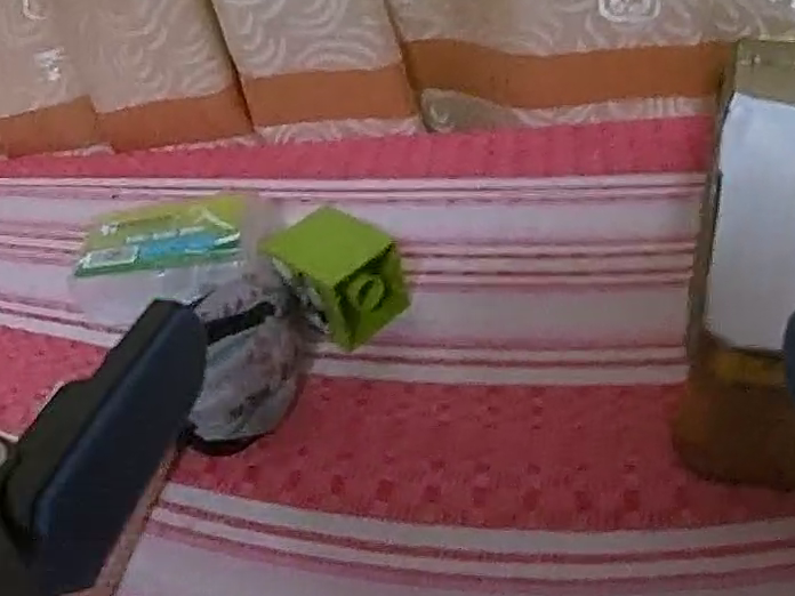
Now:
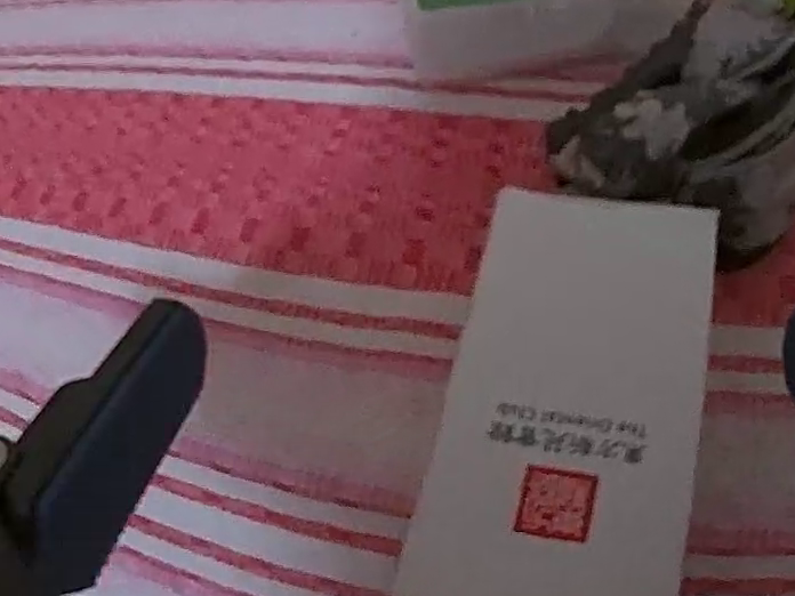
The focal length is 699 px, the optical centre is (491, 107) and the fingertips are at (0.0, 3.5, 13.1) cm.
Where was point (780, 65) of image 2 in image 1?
[244, 318]
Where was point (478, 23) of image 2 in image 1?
[112, 287]
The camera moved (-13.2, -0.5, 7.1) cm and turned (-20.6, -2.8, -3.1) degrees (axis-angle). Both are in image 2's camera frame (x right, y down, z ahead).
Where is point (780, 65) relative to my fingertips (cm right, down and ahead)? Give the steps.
Match in image 1: (244, 318)
Lens distortion: too large to triangulate
Estimated depth ~ 14.2 cm
Right of the camera ~ 6.2 cm
Down from the camera ~ -0.9 cm
Offset = (right, down, depth) - fingertips = (6.2, -0.9, 14.2) - (0.0, 3.5, 13.1) = (6.2, -4.4, 1.1) cm
Would the fingertips close on that exact spot? no
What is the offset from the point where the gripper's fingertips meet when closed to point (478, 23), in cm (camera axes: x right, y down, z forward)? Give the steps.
Match in image 1: (112, 287)
Lens distortion: too large to triangulate
Estimated depth ~ 17.5 cm
Right of the camera = (x - centre x) * depth / focal length = (478 - 491) * 17.5 / 699 = -0.3 cm
Down from the camera = (y - centre y) * depth / focal length = (23 - 107) * 17.5 / 699 = -2.1 cm
Offset = (right, down, depth) - fingertips = (-0.3, -2.1, 17.5) - (0.0, 3.5, 13.1) = (-0.3, -5.6, 4.4) cm
Would the fingertips close on that exact spot? no
